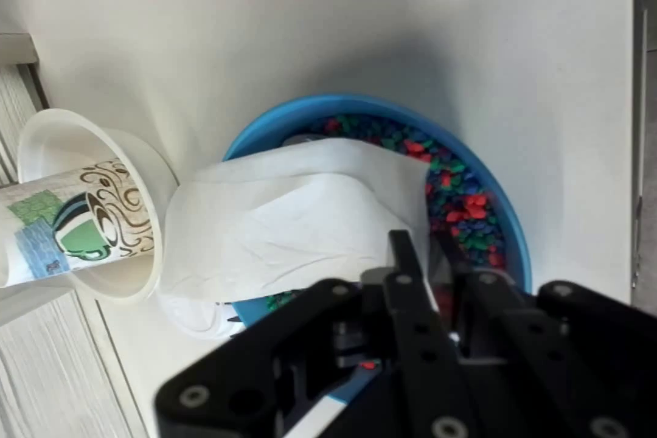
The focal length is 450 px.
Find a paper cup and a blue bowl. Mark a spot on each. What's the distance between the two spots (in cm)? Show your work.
Paper cup: at (61, 224), depth ≈ 28.7 cm
Blue bowl: at (288, 117), depth ≈ 23.0 cm
Gap across the image ≈ 16.2 cm
Depth gap = 28.7 − 23.0 = 5.7 cm
Straight-line distance = √(gap across the image² + depth gap²) = √(16.2² + 5.7²) = 17.2 cm
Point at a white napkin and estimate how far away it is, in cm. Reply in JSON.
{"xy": [282, 215], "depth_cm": 20.6}
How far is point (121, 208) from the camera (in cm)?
31.3
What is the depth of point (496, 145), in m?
0.231
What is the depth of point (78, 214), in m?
0.293
